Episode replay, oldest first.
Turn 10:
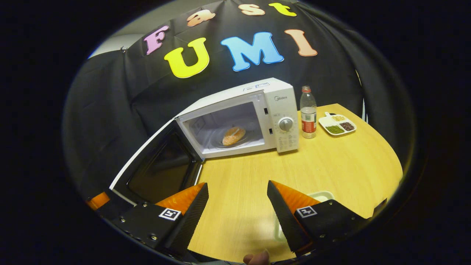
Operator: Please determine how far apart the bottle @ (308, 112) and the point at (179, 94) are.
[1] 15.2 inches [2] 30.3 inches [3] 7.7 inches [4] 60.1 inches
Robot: 2
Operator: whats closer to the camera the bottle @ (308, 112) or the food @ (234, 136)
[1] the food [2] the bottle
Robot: 2
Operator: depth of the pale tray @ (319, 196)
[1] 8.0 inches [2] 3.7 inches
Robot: 1
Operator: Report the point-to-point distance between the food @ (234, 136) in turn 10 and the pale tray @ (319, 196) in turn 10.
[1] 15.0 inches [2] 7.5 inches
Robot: 1
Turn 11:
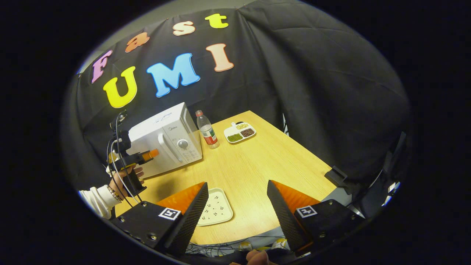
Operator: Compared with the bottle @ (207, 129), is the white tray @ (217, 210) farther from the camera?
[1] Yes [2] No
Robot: 2
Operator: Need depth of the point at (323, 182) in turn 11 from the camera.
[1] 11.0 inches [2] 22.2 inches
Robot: 1
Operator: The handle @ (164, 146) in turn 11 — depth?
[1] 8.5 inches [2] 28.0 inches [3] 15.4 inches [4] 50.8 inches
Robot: 3
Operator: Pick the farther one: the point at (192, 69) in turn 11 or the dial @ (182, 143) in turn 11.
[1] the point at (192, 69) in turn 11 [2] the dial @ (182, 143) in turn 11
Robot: 1
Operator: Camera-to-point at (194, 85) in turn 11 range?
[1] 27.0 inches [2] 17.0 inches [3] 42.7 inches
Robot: 1
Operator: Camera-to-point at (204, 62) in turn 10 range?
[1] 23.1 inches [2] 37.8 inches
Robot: 1
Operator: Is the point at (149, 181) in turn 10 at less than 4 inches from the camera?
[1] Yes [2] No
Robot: 2
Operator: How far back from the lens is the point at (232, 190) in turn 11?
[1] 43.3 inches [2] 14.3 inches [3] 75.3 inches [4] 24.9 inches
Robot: 2
